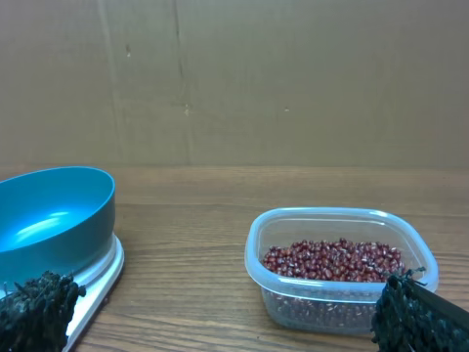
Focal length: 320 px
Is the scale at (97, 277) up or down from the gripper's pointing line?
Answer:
down
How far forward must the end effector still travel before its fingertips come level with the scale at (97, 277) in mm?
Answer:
around 183 mm
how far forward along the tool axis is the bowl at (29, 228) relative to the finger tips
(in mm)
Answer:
around 247 mm
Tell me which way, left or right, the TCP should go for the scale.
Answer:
left
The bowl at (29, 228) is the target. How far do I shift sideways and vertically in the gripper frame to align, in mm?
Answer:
left by 245 mm, down by 147 mm
